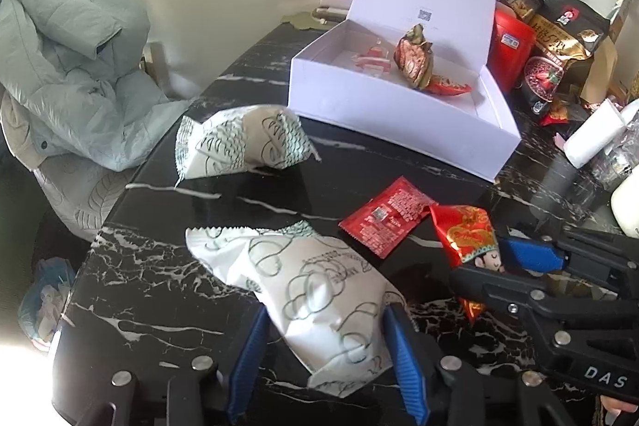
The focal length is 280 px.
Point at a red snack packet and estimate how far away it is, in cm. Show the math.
Pixel: (391, 214)
Opposite edges: (371, 198), (407, 234)
Span in the image = √((407 − 371)² + (234 − 198)²) = 51 px
Physical span ≈ 3.7 cm
Distance from the camera = focal length × physical span / span in the image = 280 × 3.7 / 51 = 20.3 cm
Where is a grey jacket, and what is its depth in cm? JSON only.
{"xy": [117, 108], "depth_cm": 51.2}
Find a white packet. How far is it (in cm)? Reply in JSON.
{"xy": [322, 294], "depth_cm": 9.9}
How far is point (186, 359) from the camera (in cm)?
13.2
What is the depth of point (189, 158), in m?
0.154
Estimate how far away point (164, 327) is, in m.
0.139
